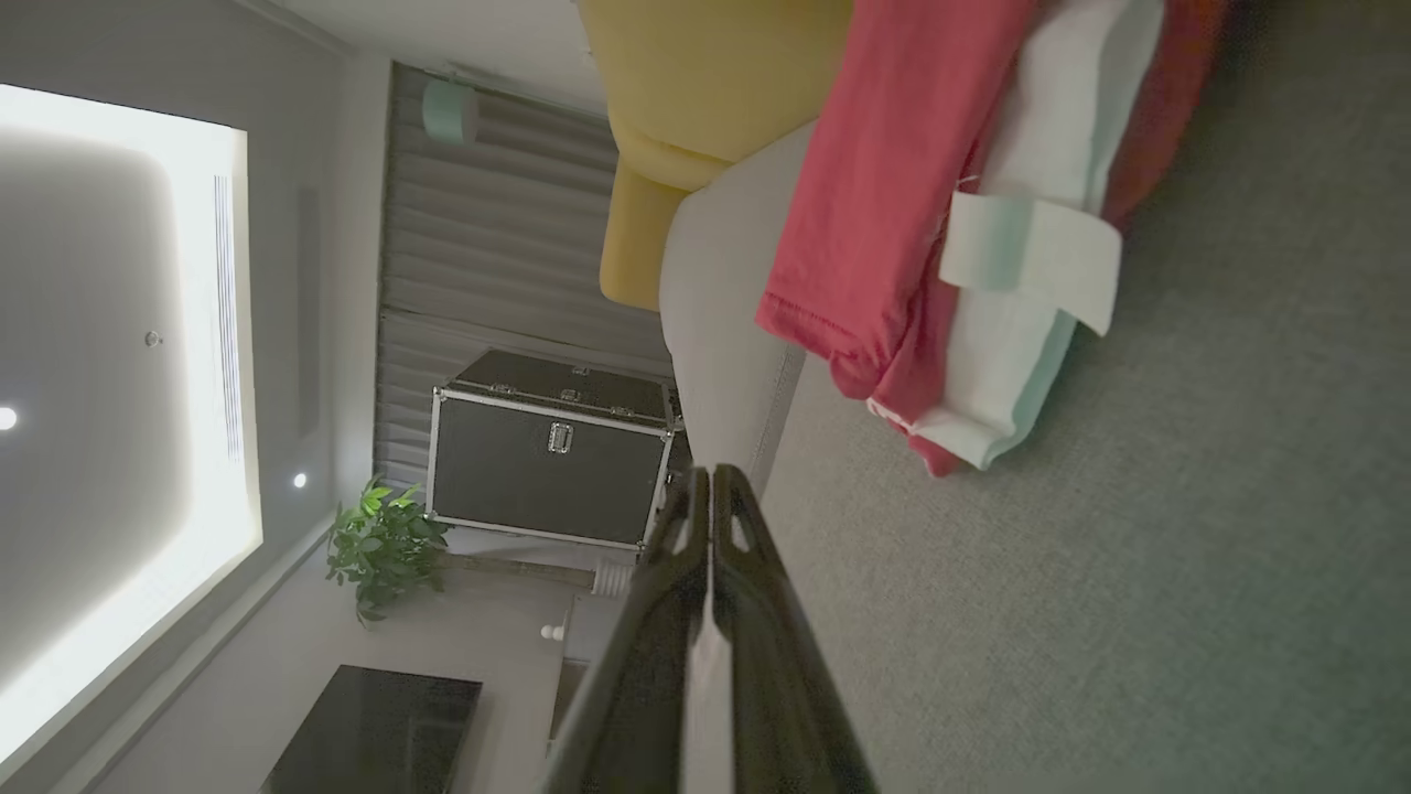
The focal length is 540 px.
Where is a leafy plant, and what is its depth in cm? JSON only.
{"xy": [384, 536], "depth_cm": 308.4}
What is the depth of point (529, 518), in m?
2.865
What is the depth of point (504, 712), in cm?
275.7
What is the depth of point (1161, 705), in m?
0.118
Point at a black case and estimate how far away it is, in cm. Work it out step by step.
Location: (551, 428)
Opposite edges: (432, 430), (666, 468)
Size in pixels = sqrt((666 - 432)^2 + (468 - 430)^2) = 237 px
Physical size ≈ 115.2 cm
Distance = focal length * physical size / size in pixels = 540 * 115.2 / 237 = 262.5 cm
